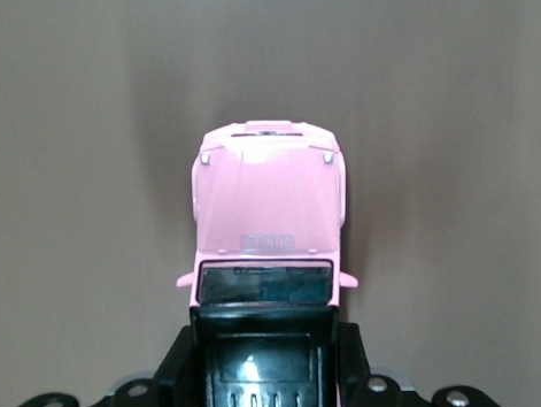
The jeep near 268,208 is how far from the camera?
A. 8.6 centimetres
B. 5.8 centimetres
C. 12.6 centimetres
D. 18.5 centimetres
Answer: C. 12.6 centimetres
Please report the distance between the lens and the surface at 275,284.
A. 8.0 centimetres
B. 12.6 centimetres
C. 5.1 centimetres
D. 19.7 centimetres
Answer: B. 12.6 centimetres
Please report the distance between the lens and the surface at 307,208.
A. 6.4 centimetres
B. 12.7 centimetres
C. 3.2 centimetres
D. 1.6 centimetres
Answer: B. 12.7 centimetres
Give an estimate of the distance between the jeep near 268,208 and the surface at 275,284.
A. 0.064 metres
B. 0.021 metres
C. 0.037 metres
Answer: B. 0.021 metres
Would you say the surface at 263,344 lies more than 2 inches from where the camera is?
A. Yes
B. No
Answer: A. Yes
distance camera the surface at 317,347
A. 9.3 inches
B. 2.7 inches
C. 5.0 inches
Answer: C. 5.0 inches
